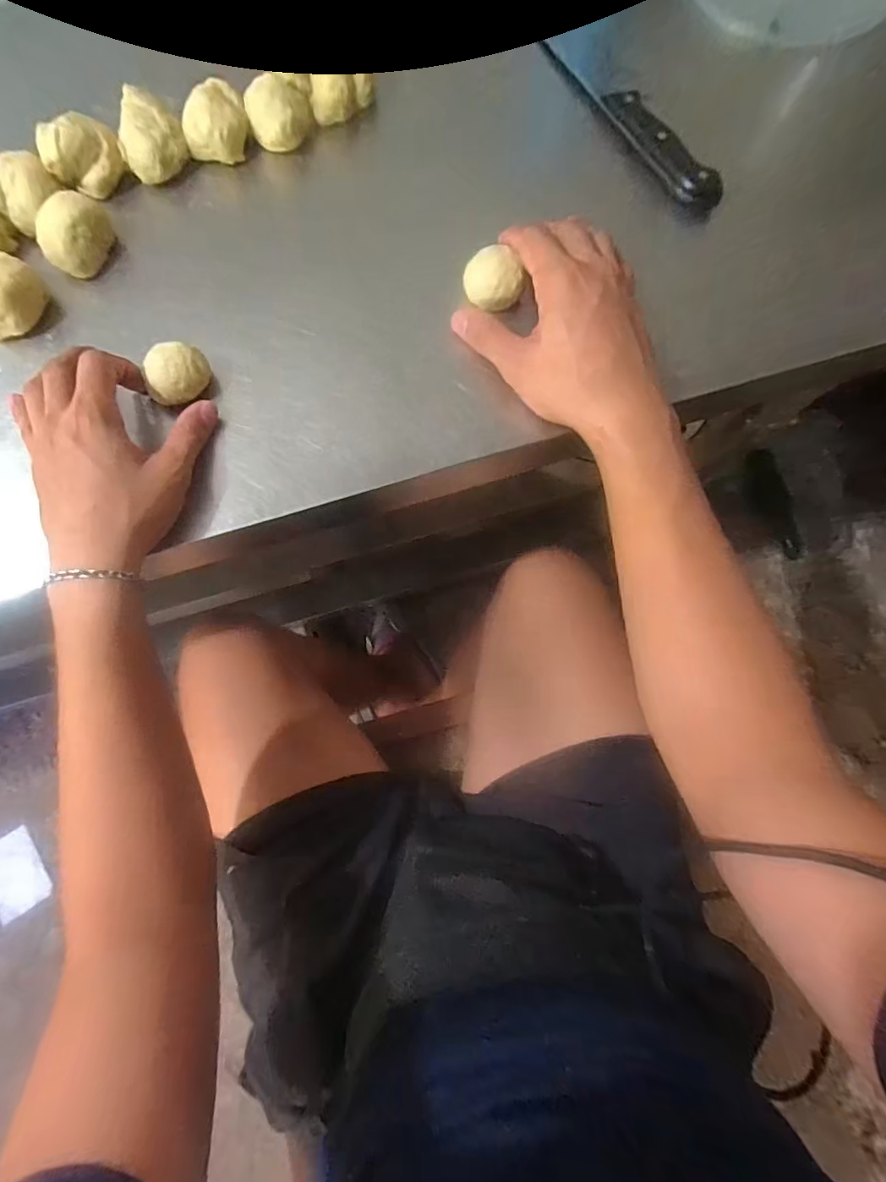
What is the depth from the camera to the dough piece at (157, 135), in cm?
42.0
